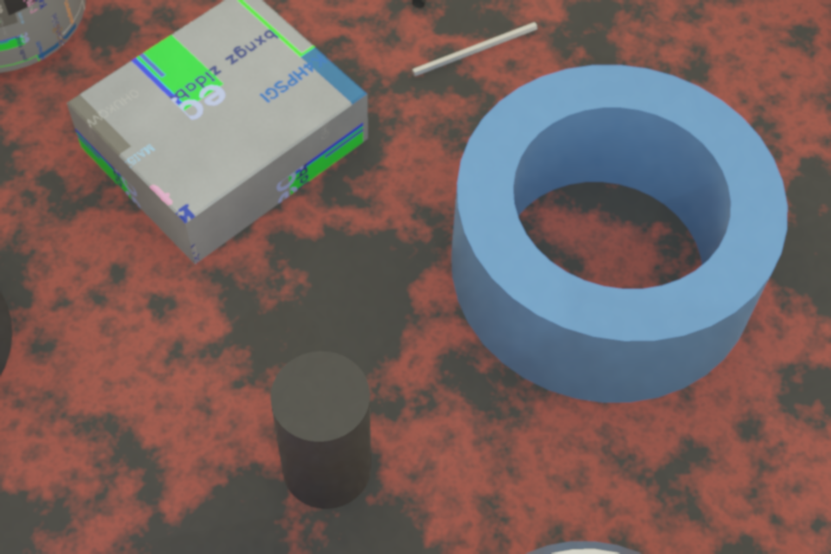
| closest between the cylinder @ <323, 428> and the box @ <220, 123> | the cylinder |
| Distance (the cylinder @ <323, 428>, the point at <480, 137>) | 129 mm |
| the point at <536, 208> distance from viewpoint | 528 mm |
| the point at <524, 405> camera depth | 486 mm |
| the point at <78, 4> depth | 557 mm |
